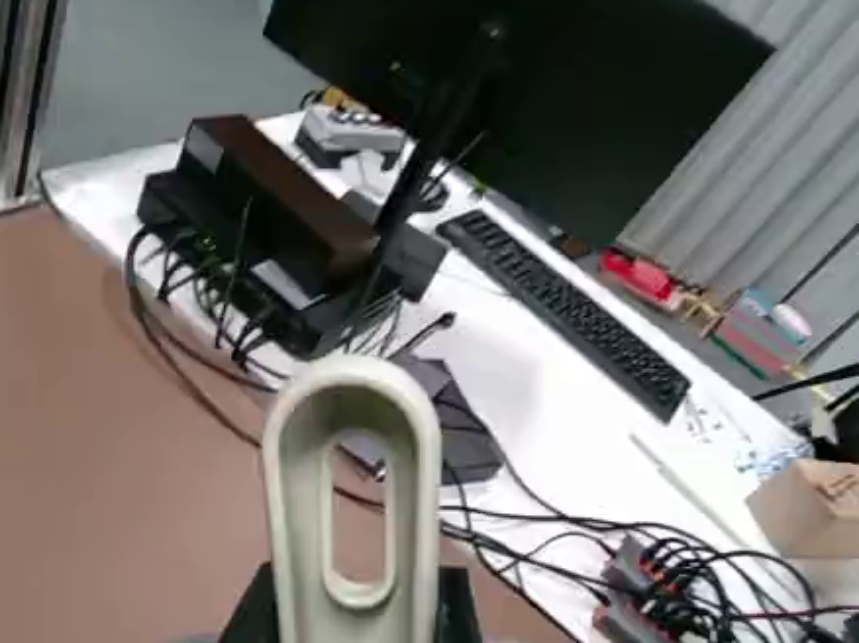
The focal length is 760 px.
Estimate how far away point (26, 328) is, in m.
0.666
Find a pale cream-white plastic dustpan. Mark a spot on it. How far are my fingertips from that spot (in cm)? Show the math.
Where the fingertips would meet: pixel (367, 606), depth: about 15.6 cm
Pale cream-white plastic dustpan: pixel (357, 638), depth: about 14.5 cm
Forward = object depth - fingertip depth = 14.5 - 15.6 = -1.1 cm
Right of the fingertips: about -0.1 cm
Down from the fingertips: about 0.3 cm
Distance = sqrt(forward^2 + right^2 + down^2) = sqrt((-1.1)^2 + (-0.1)^2 + 0.3^2) = 1.1 cm
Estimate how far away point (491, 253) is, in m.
1.156
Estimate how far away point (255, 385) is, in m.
0.743
